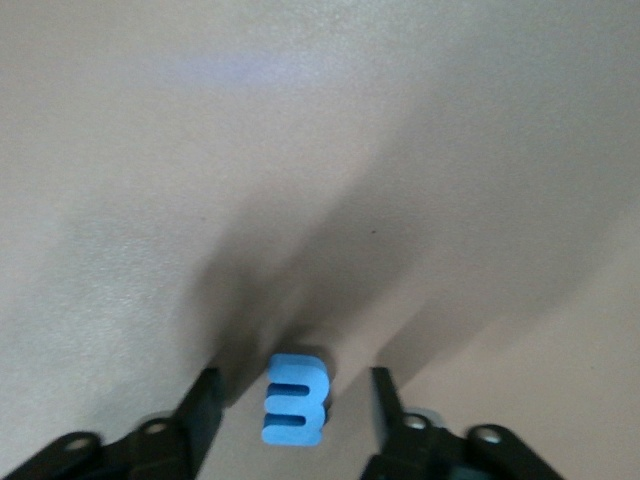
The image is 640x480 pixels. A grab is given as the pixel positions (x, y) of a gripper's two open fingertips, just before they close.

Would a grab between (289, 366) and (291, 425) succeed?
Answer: No

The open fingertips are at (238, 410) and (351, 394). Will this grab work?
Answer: Yes

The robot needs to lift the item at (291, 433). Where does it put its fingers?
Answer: [[237, 395], [351, 396]]

